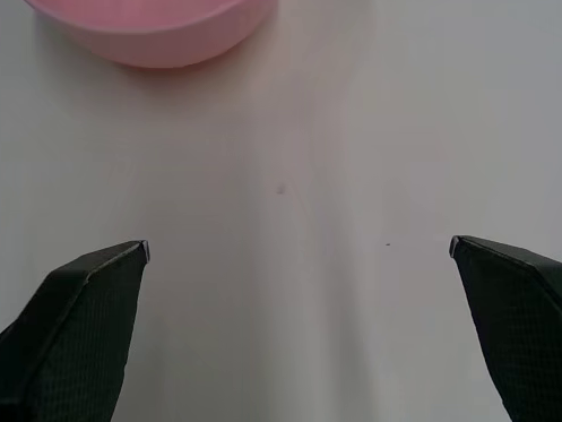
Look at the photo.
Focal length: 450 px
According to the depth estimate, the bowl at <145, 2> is 9.8 inches from the camera.
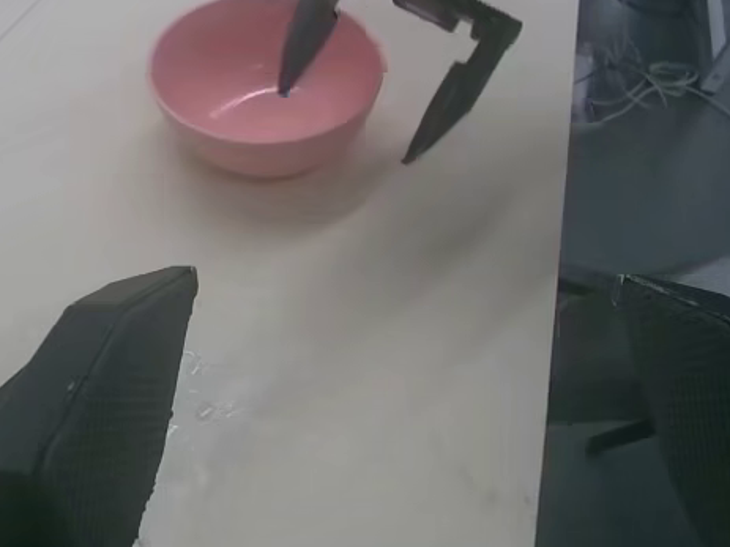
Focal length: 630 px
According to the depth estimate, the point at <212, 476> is 10.5 inches from the camera.
